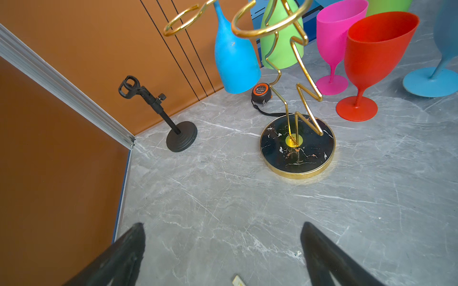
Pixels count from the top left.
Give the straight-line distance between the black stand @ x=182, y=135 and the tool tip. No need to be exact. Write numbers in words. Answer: forty-four centimetres
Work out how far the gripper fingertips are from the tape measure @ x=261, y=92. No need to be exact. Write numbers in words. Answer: forty-two centimetres
